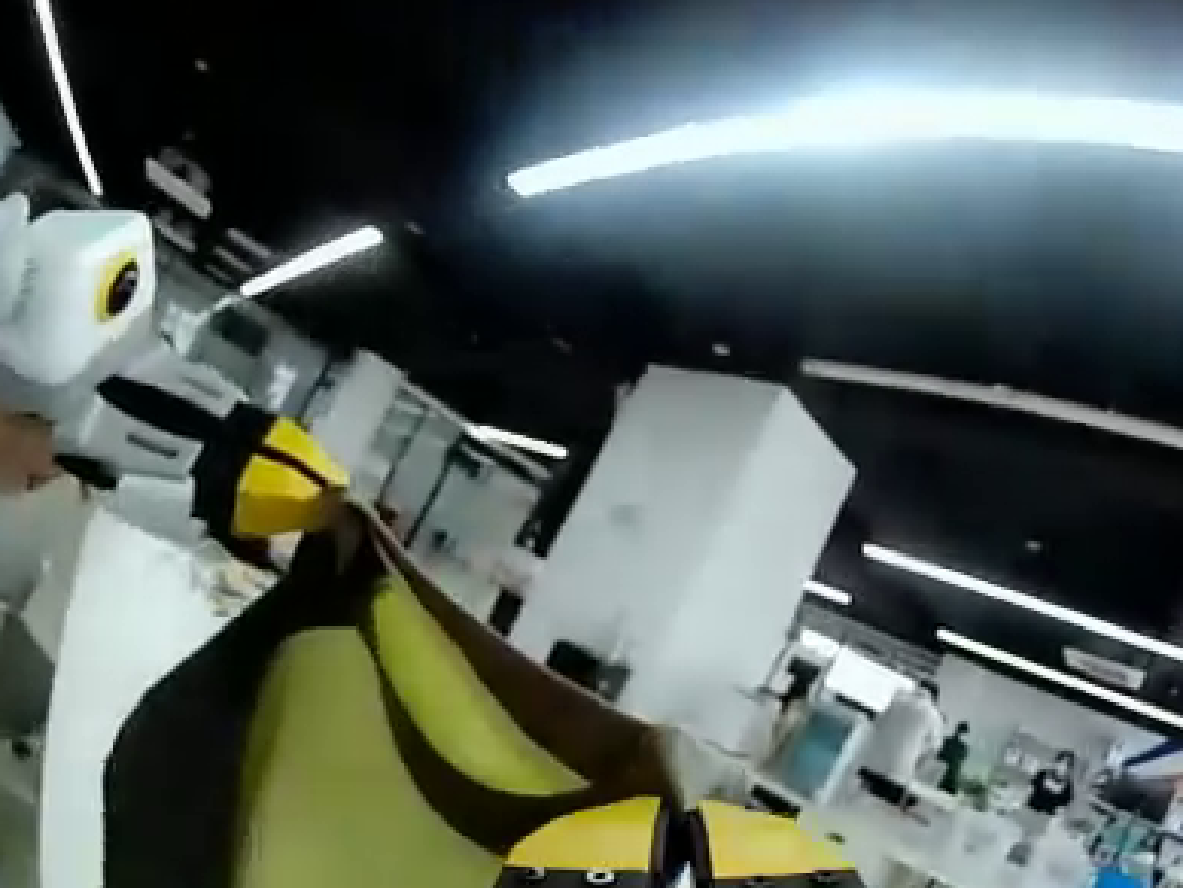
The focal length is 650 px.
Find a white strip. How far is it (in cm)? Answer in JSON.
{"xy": [1065, 679], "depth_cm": 528.7}
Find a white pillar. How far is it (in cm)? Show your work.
Position in the image: (679, 564)
Opposite edges: (630, 667), (771, 384)
Apparent span = √((771 - 630)² + (667 - 384)²) = 316 px
Real span ≈ 163.6 cm
Depth = focal length · real span / apparent span = 650 · 163.6 / 316 = 336.5 cm
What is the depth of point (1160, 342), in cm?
195.5
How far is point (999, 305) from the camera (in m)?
2.313
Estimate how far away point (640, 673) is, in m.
3.096
